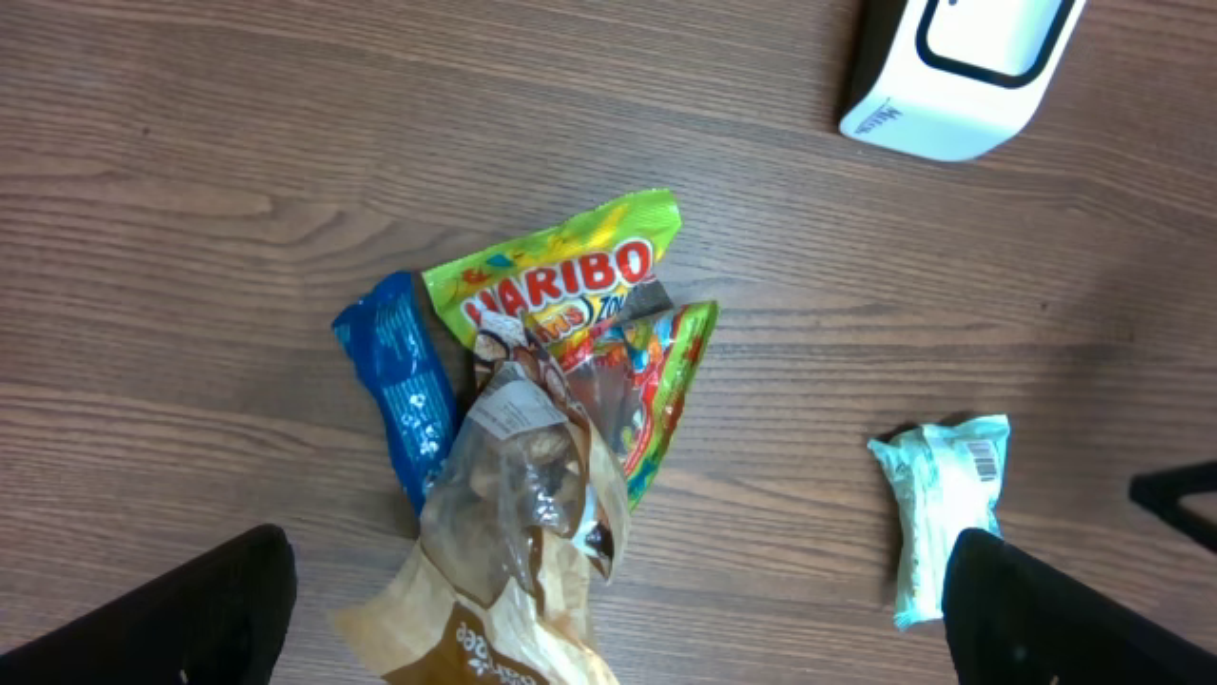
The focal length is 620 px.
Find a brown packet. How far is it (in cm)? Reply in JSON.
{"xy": [480, 619], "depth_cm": 27.1}
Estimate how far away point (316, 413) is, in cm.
35.0
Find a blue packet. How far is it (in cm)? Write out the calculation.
Position in the image: (377, 324)
Edges: (378, 405), (445, 376)
Span in pixels = √((445 − 378)² + (405 − 376)²) = 73 px
Actual span ≈ 3.6 cm
Distance = focal length × actual span / span in pixels = 620 × 3.6 / 73 = 30.6 cm
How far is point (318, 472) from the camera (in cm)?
35.1
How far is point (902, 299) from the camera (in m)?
0.39
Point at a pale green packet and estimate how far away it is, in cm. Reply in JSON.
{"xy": [944, 463], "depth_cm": 36.6}
